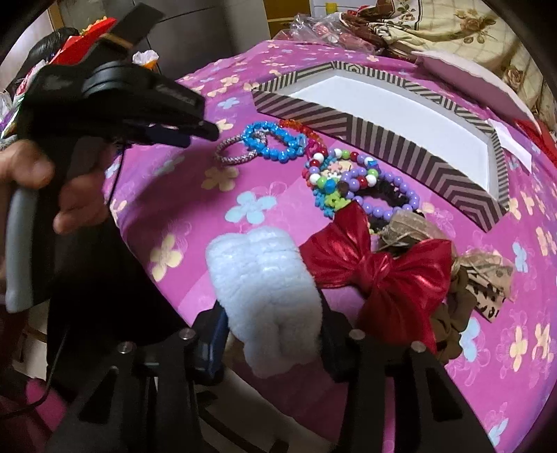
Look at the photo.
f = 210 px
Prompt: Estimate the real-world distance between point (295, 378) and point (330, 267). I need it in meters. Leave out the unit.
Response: 0.072

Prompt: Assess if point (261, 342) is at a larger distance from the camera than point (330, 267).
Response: no

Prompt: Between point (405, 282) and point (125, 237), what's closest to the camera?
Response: point (405, 282)

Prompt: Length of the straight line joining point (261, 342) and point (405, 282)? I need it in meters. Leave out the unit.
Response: 0.082

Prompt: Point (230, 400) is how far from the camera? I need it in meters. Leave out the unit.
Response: 0.507

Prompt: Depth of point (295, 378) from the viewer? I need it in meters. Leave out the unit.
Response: 0.108

